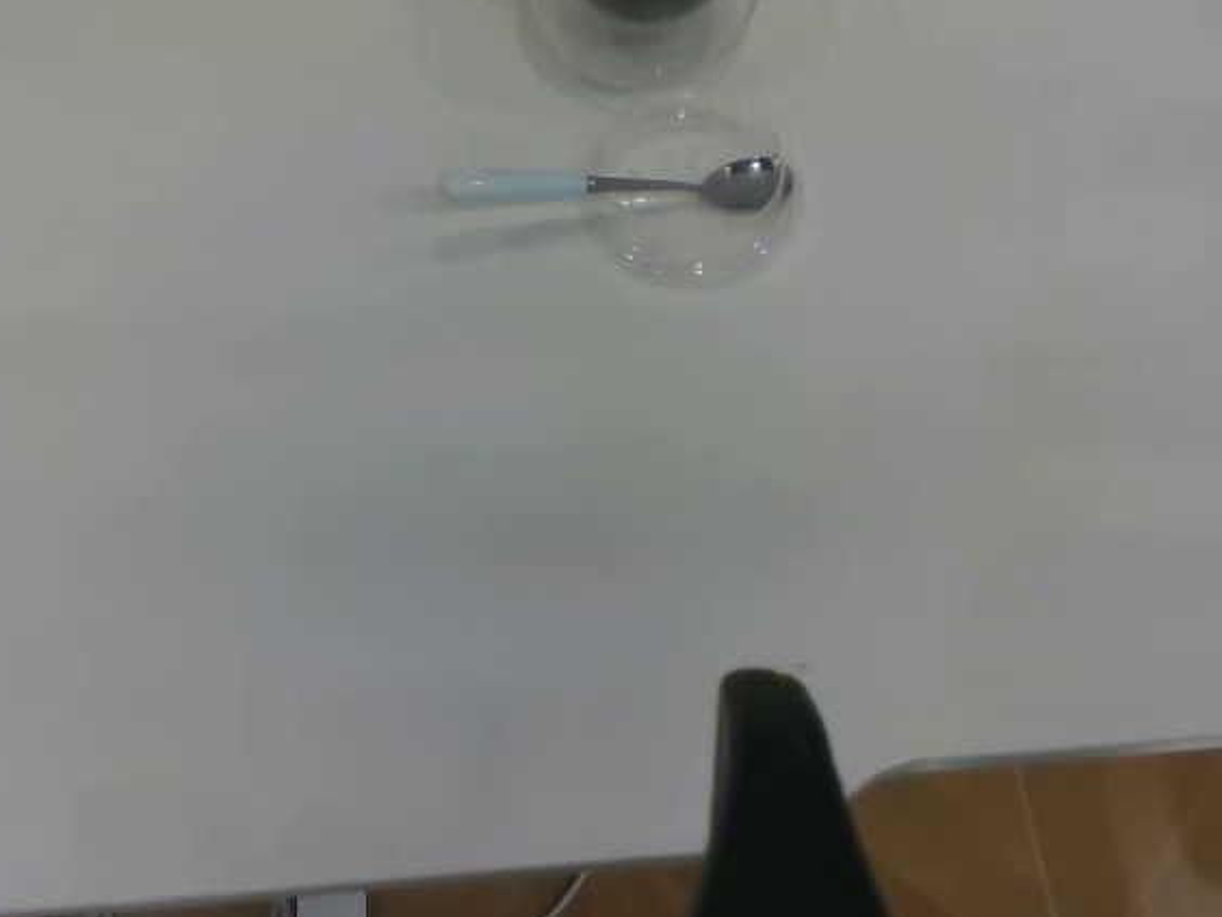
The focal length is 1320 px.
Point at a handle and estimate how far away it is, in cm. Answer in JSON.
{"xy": [469, 185], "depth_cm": 56.4}
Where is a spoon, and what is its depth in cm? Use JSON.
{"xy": [748, 183], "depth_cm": 56.0}
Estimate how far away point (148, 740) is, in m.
0.47
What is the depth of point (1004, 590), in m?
0.48
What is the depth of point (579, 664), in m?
0.47
